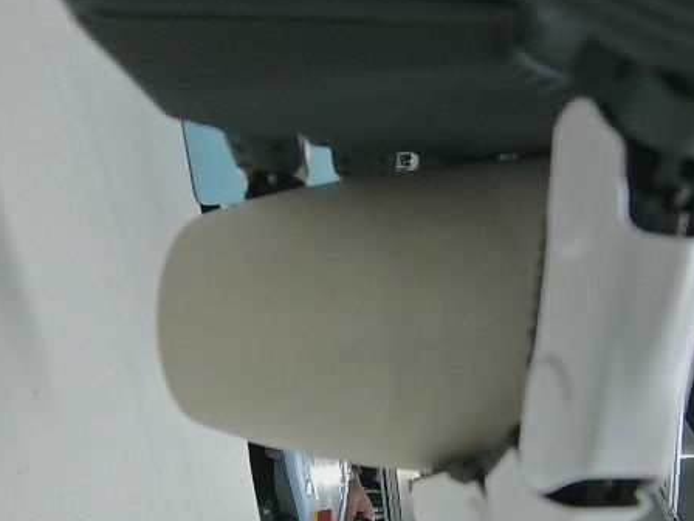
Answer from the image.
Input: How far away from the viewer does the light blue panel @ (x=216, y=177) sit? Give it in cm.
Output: 50.6 centimeters
